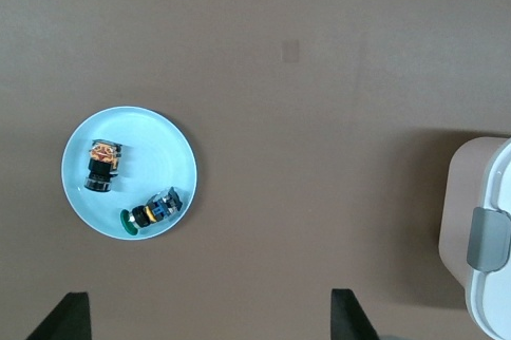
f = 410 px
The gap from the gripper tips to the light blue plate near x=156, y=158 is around 420 mm.
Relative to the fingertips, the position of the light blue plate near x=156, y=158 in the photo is higher.
